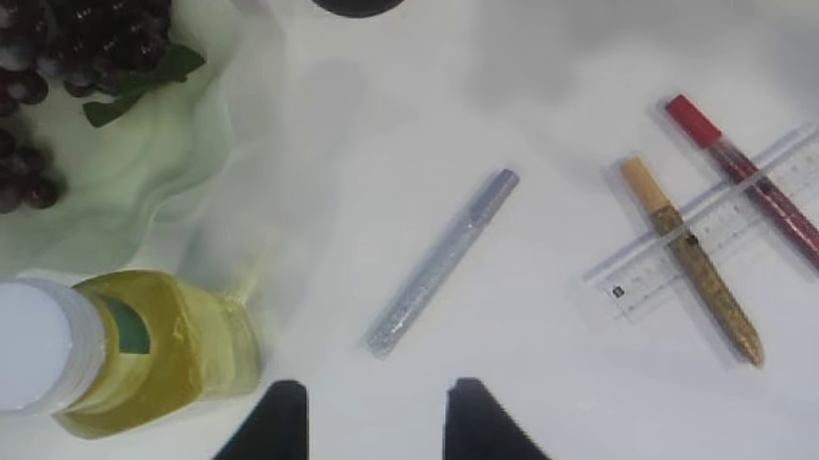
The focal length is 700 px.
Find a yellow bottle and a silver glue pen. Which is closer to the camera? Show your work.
Yellow bottle: pixel (118, 346), depth ≈ 22.5 cm
Silver glue pen: pixel (440, 262), depth ≈ 39.5 cm
Depths: 22.5 < 39.5
Answer: yellow bottle
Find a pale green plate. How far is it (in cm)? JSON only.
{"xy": [175, 138], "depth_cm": 41.8}
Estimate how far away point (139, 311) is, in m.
0.256
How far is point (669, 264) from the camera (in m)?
0.394
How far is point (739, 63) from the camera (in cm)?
41.4
